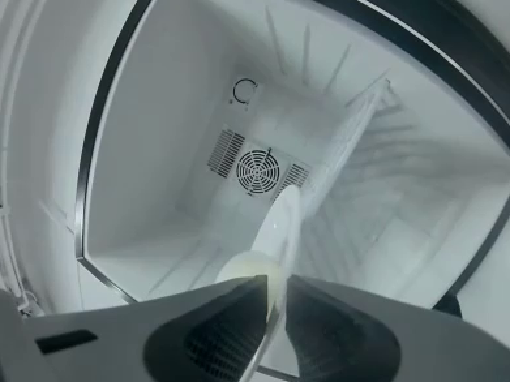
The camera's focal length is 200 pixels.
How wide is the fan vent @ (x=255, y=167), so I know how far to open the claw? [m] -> 0.081 m
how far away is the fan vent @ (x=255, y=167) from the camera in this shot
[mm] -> 355 mm
